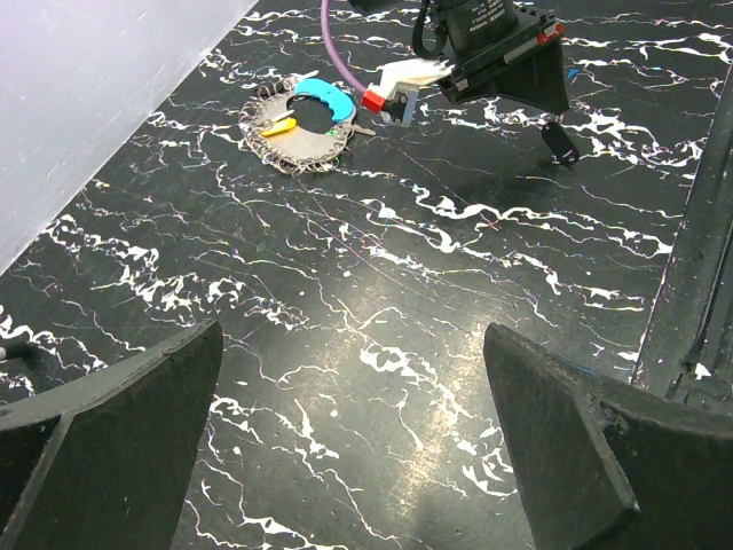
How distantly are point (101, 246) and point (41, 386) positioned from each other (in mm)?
179

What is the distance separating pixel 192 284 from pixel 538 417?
447 millimetres

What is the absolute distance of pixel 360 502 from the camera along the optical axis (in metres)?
0.340

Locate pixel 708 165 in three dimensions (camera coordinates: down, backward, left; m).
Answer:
(-0.104, -0.408, -0.323)

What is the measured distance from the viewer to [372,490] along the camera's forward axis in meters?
0.342

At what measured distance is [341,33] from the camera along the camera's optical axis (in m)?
0.665

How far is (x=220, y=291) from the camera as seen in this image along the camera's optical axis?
477 mm

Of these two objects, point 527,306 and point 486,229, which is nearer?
point 527,306

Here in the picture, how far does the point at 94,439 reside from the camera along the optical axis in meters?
0.077

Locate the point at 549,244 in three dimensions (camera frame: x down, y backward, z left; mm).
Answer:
(-31, -408, -175)

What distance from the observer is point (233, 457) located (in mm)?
383

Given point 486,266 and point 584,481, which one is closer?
point 584,481

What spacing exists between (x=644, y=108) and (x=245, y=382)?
485 millimetres

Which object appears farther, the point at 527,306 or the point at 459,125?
the point at 459,125

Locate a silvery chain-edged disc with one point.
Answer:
(300, 148)

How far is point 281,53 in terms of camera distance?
0.681 metres

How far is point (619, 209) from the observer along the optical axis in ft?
1.338

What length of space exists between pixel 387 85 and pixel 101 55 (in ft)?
1.504
